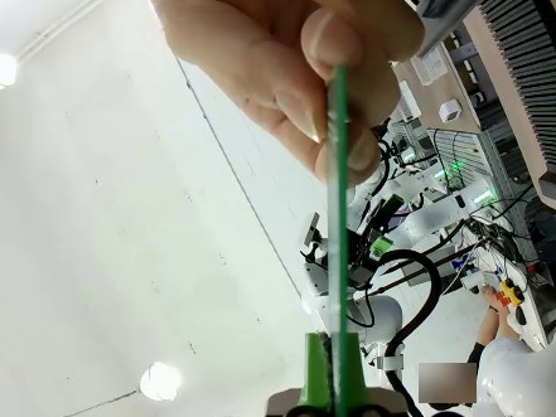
In camera coordinates, the spot at (9, 277) has a depth of 5.09m.
In camera coordinates, the spot at (64, 8) has a depth of 4.81m.
From the viewpoint of this photo, the spot at (150, 155) is 5.16m away.
The additional distance from the camera to the spot at (11, 349), beyond the spot at (554, 190), is 4.26m.
